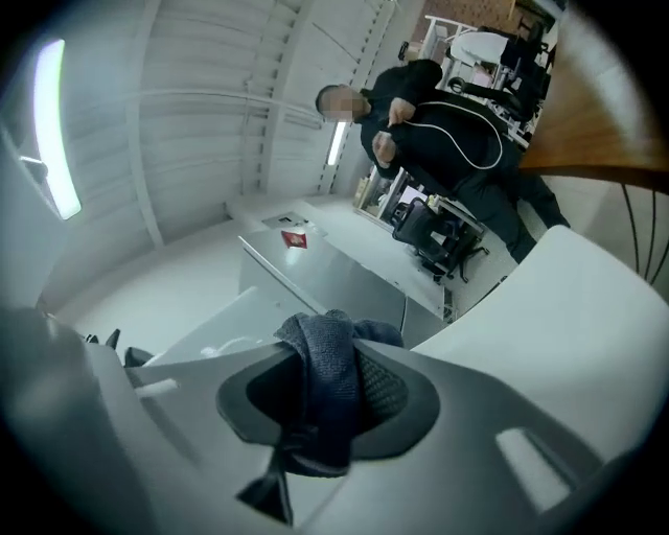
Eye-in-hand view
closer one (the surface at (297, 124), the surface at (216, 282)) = surface at (216, 282)
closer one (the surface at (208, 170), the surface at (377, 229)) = surface at (208, 170)
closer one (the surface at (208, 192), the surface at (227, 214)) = surface at (208, 192)
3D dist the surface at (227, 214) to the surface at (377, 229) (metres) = 2.12
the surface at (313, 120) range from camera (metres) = 1.86
